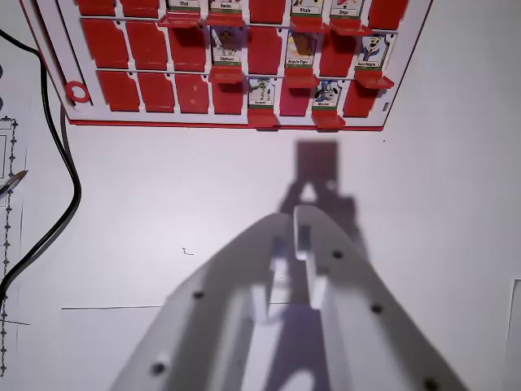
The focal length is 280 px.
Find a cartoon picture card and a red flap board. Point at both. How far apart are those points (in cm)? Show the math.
Cartoon picture card: at (299, 52), depth ≈ 24.0 cm
Red flap board: at (106, 40), depth ≈ 22.1 cm
Offset across the image ≈ 15.3 cm
Depth offset = 24.0 - 22.1 = 1.9 cm
Distance = √(offset across the image² + depth offset²) = √(15.3² + 1.9²) = 15.4 cm
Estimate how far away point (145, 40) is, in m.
0.223
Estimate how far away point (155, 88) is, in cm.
25.1
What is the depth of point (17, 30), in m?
0.279
